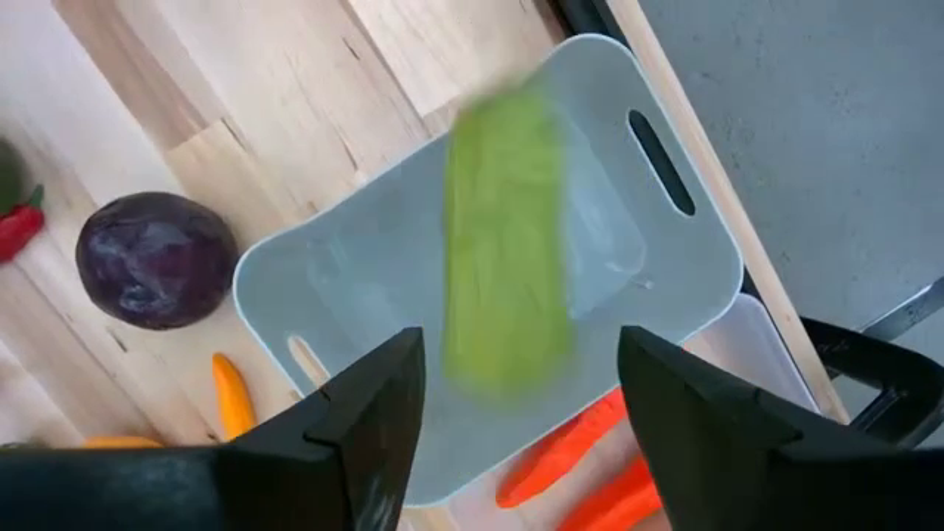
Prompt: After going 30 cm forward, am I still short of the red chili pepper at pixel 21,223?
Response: No.

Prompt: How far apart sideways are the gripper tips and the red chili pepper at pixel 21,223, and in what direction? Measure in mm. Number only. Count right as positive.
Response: -251

